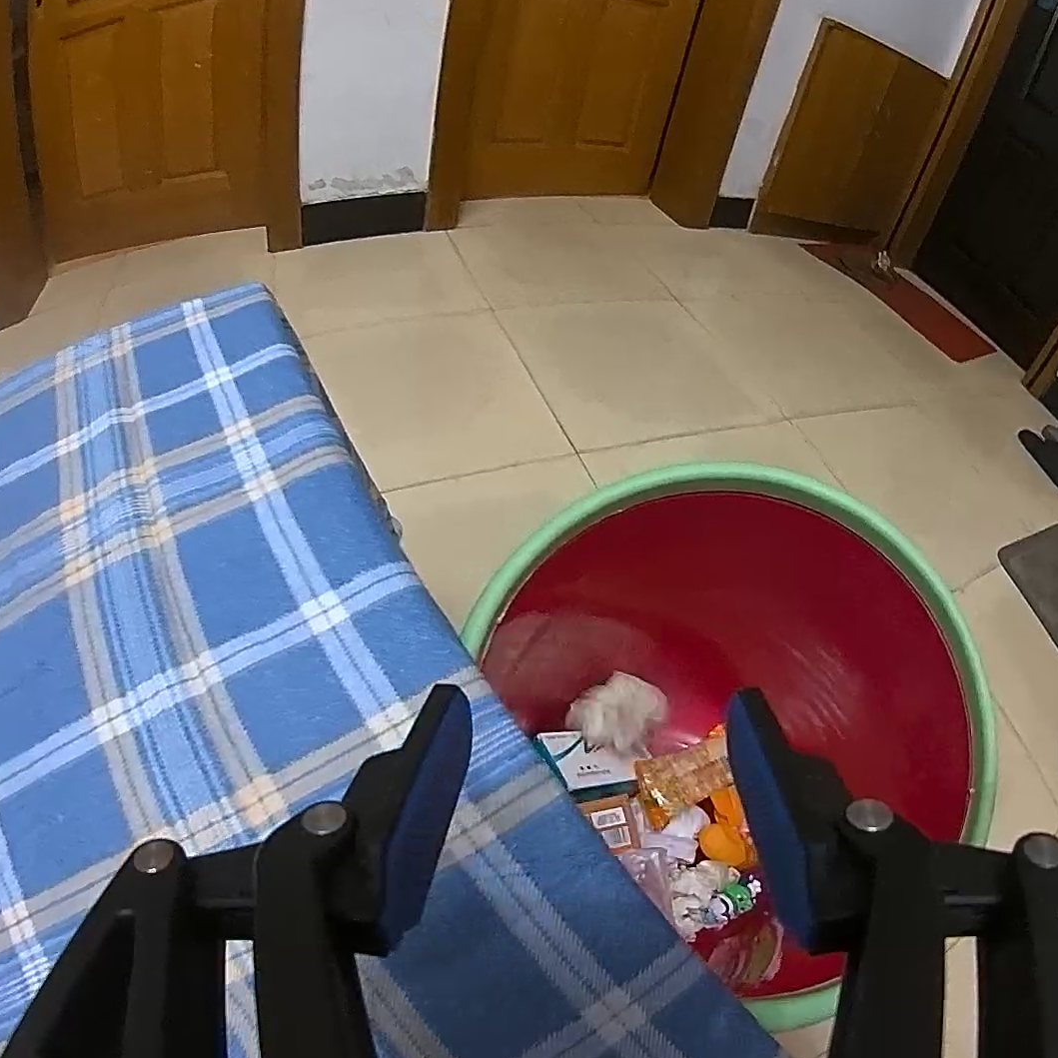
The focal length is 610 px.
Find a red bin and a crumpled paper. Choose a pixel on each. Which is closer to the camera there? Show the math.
Red bin: pixel (874, 641), depth ~ 30.3 cm
Crumpled paper: pixel (619, 706), depth ~ 41.6 cm
Depths: 30.3 < 41.6
Closer to the camera: red bin
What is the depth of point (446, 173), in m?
1.425
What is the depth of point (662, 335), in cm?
138.2
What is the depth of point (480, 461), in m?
1.011
